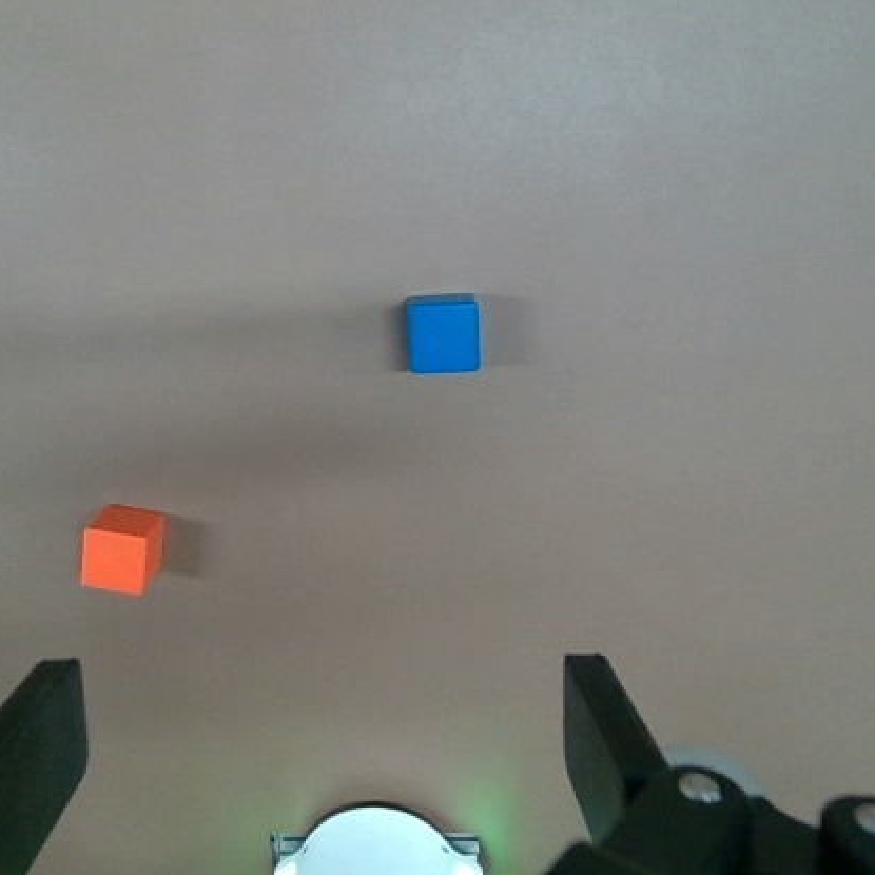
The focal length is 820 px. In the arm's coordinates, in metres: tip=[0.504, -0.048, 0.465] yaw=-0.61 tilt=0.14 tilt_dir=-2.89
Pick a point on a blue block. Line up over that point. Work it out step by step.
Blue block: pixel (441, 334)
Spot straight below the gripper: (410, 325)
Gap right in the image ≈ 0.022 m
Gap up in the image ≈ -0.005 m
Image right, in the arm's axes = (cos(yaw), sin(yaw)) = (cos(-0.61), sin(-0.61)) = (0.820, -0.573)
Image up, in the arm's axes = (-sin(yaw), cos(yaw)) = (0.573, 0.820)
Move = gap right × image right + gap up × image up = 0.022 × (0.820, -0.573) + (-0.005) × (0.573, 0.820) = (0.015, -0.017) m
Target = tip + move = (0.504, -0.048) + (0.015, -0.017) = (0.519, -0.065) m
Length of the move = √(0.015² + (-0.017)²) = 0.023 m
Lined up before moving (within 0.02 m)? 0.023 ≥ 0.02, so no
